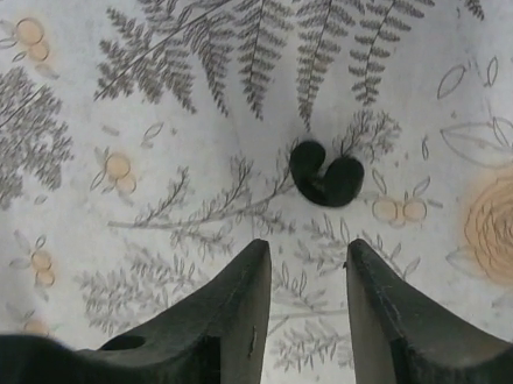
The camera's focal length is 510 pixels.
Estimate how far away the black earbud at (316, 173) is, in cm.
18.4
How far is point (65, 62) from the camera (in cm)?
19.0
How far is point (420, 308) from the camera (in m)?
0.09
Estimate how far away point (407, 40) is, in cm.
16.5
